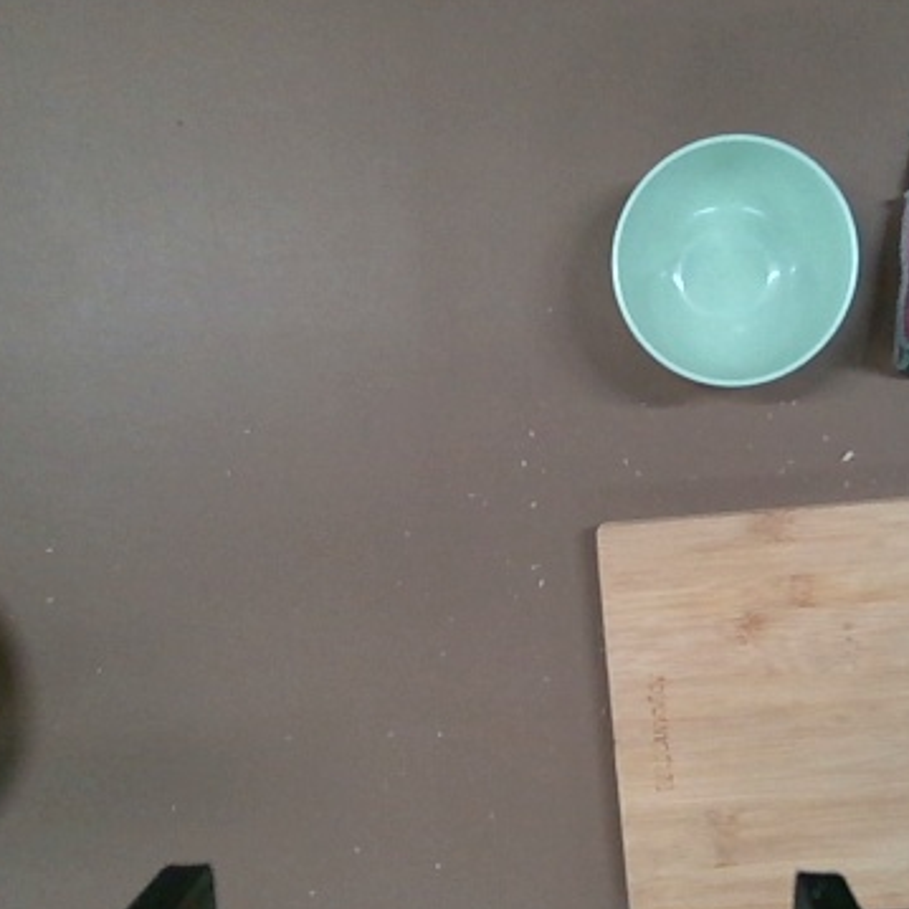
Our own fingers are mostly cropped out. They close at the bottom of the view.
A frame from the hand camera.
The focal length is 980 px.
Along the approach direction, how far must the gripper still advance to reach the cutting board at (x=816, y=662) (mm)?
377 mm in the pointing direction.

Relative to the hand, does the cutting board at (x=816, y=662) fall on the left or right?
For the cutting board at (x=816, y=662), it's right.

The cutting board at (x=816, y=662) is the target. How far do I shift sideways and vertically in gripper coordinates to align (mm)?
Move 147 mm right and 53 mm down.

